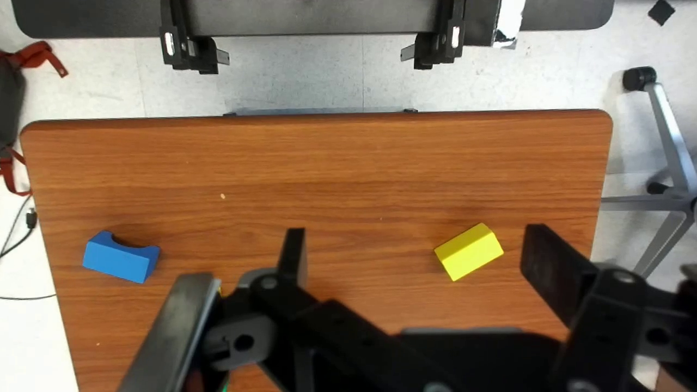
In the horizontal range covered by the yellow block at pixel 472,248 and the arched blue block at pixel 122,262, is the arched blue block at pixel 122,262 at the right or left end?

left

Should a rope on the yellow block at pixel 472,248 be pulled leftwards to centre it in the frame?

yes

